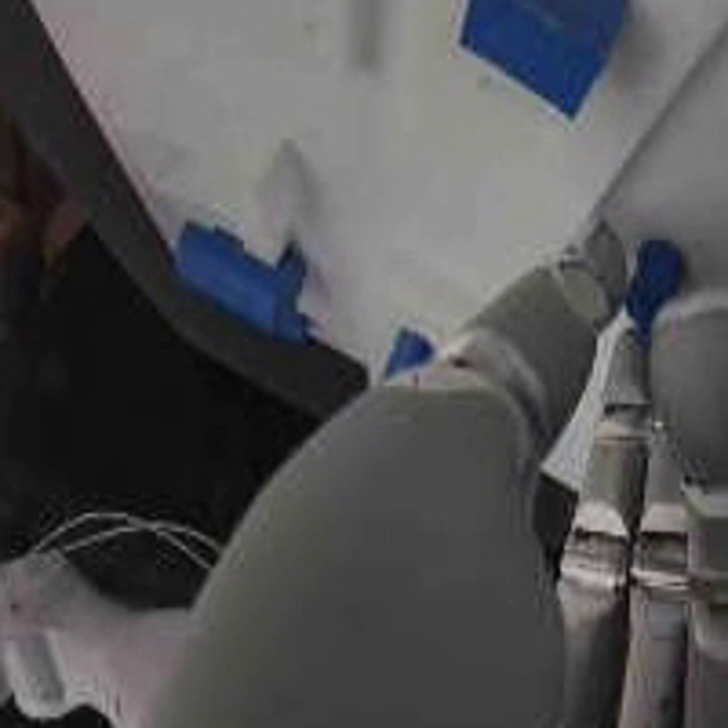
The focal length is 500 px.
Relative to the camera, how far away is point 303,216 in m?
0.201

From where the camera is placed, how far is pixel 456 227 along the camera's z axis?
14.9cm

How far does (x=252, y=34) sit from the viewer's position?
0.125 metres

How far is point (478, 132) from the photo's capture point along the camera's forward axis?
0.112 meters

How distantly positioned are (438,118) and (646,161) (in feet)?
0.163

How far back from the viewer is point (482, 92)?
10.2 centimetres

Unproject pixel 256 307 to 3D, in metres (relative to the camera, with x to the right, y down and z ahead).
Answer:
(-0.051, -0.022, 0.239)

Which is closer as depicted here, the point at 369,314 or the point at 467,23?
the point at 467,23

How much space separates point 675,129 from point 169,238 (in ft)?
1.059

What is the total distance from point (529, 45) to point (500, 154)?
51 millimetres

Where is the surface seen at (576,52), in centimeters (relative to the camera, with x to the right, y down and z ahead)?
(2.7, -3.6, 6.1)

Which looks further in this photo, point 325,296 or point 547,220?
point 325,296

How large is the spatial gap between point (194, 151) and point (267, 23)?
0.081 metres

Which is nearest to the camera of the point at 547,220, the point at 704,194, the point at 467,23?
the point at 467,23

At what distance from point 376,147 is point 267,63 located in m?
0.036

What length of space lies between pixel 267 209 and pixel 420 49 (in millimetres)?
89

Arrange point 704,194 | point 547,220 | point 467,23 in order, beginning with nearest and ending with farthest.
point 467,23 < point 704,194 < point 547,220

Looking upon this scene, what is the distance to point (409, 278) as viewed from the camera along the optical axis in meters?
0.194

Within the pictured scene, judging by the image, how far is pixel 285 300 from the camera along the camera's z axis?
243 mm

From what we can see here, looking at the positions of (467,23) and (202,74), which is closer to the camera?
(467,23)

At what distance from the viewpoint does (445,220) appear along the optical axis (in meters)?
0.148

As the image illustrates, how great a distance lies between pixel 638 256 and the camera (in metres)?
0.108

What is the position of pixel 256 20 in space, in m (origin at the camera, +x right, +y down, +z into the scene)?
(-0.031, -0.070, 0.119)
